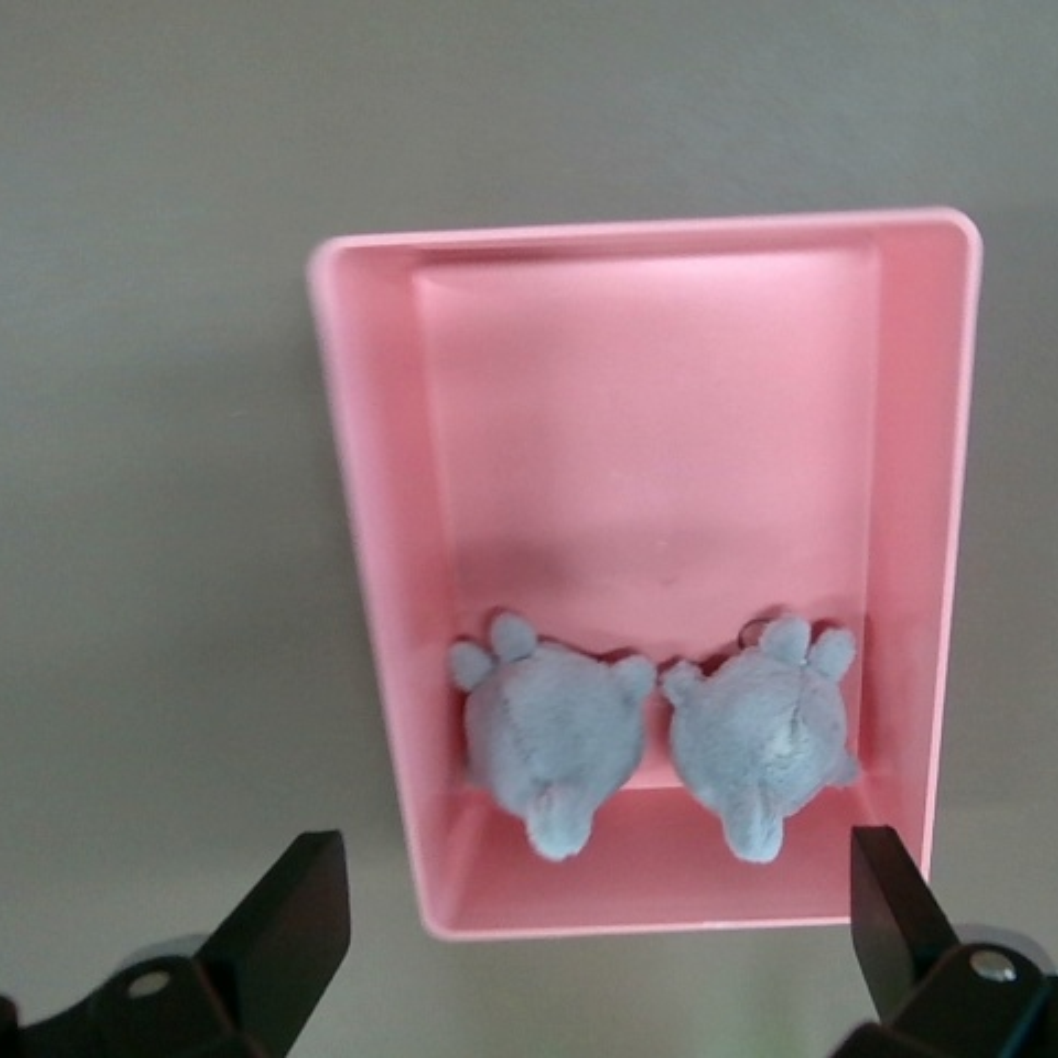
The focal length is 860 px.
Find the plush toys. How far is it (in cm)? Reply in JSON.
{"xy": [757, 739], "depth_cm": 41.3}
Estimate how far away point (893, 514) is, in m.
0.407
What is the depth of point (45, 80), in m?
0.371
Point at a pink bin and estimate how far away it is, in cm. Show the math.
Pixel: (915, 530)
Opposite edges: (365, 590), (955, 564)
Size in the image = sqrt((955 - 365)**2 + (590 - 564)**2) = 591 px
Physical size ~ 24.3 cm
Distance = focal length * physical size / size in the image = 860 * 24.3 / 591 = 35.4 cm
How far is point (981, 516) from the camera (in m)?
0.444
